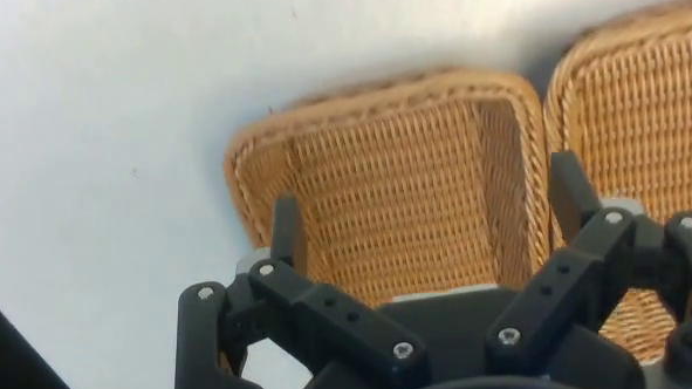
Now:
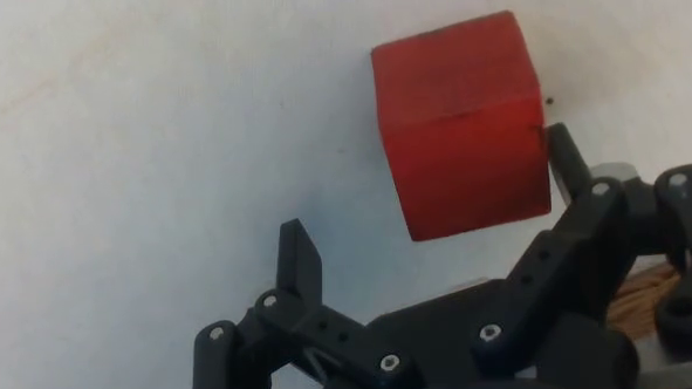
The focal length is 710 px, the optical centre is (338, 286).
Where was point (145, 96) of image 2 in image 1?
out of view
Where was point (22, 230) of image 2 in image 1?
out of view
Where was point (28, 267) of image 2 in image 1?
out of view
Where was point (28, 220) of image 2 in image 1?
out of view
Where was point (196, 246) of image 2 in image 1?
out of view
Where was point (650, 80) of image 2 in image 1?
out of view
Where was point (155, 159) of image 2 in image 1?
out of view
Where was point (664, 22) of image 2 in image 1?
out of view
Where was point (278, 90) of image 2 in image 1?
out of view
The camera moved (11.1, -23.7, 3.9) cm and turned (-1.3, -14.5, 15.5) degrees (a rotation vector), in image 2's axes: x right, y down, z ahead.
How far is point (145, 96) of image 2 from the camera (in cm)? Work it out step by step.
In image 1: out of view, so can't triangulate
Estimated depth ≈ 25.6 cm
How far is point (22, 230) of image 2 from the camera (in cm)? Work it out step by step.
In image 1: out of view, so can't triangulate
Estimated depth ≈ 30.1 cm
